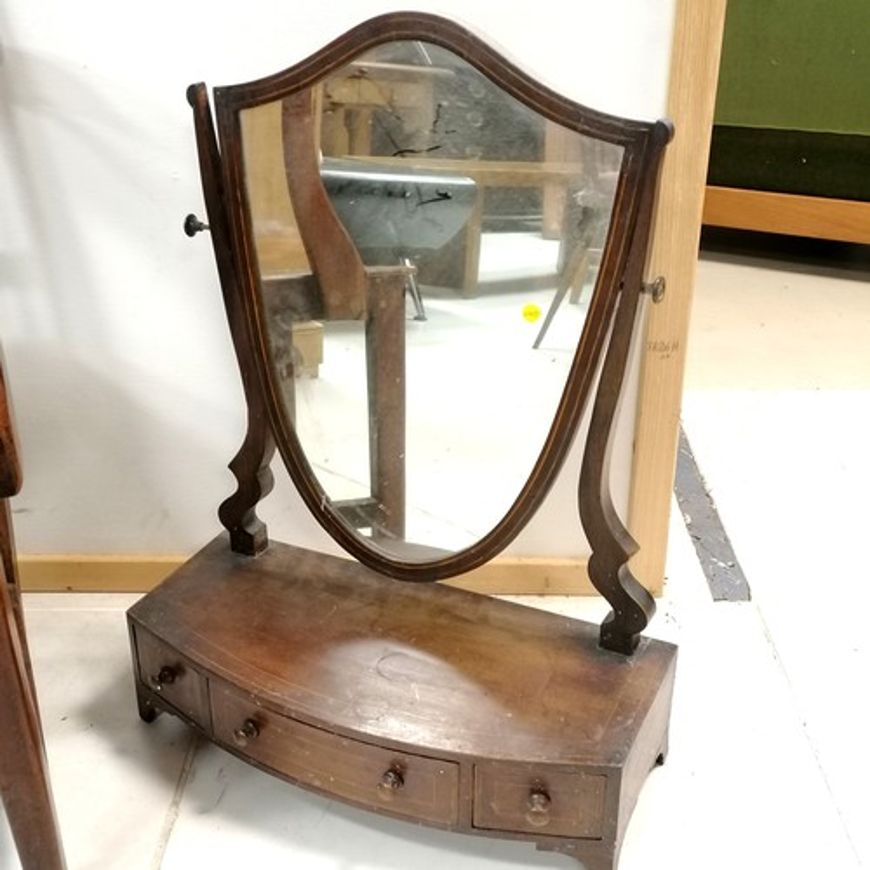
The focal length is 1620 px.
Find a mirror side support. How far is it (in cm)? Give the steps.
Position in the image: (244, 352)
Endpoints: (202, 84), (258, 550)
Size in the image = sqrt((258 - 202)^2 + (550 - 84)^2) = 469 px
True size: about 39.3 cm
Distance from the camera = focal length * true size / size in the image = 1620 * 39.3 / 469 = 135.7 cm
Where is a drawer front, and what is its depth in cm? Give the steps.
Position in the image: (338, 761)
Endpoints: (213, 716), (456, 804)
Size in the image = sqrt((456 - 213)^2 + (804 - 716)^2) = 258 px
True size: about 19.4 cm
Distance from the camera = focal length * true size / size in the image = 1620 * 19.4 / 258 = 121.8 cm
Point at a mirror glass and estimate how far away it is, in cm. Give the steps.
Position in the image: (421, 286)
Endpoints: (414, 42), (432, 557)
Size in the image = sqrt((432 - 414)^2 + (557 - 42)^2) = 515 px
True size: about 39.8 cm
Distance from the camera = focal length * true size / size in the image = 1620 * 39.8 / 515 = 125.2 cm
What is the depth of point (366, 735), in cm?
118.5
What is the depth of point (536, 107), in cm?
114.9
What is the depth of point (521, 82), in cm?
114.4
